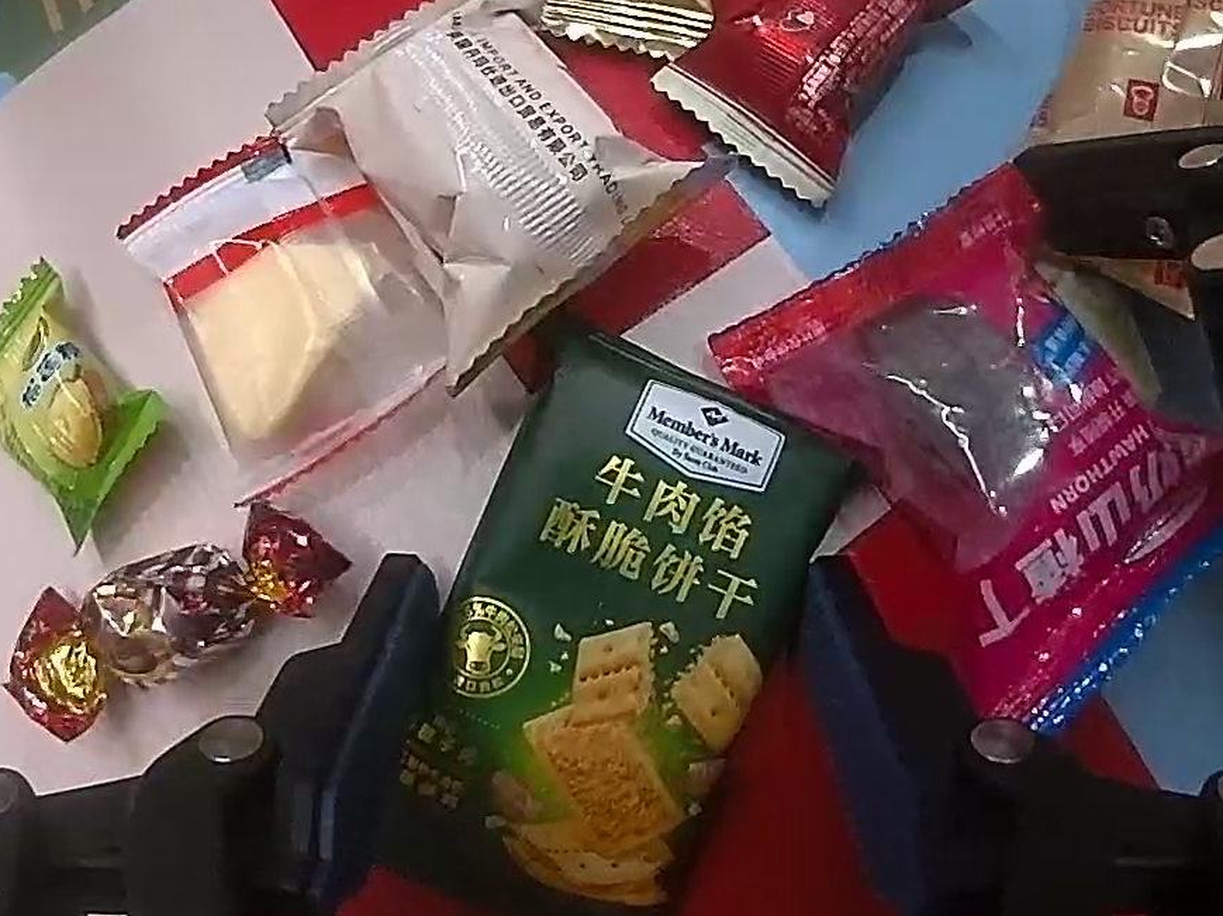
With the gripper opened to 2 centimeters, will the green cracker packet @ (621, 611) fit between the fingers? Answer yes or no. no
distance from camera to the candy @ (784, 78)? It's about 12.9 centimeters away.
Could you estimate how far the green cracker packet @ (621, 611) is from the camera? Maybe 11.0 centimeters.
